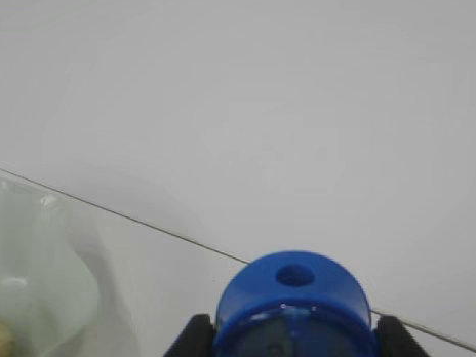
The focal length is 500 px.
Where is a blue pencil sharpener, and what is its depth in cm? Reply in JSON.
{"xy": [298, 348], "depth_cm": 10.2}
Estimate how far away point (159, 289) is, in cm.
31.9
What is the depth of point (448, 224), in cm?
34.2
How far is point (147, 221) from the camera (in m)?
0.35
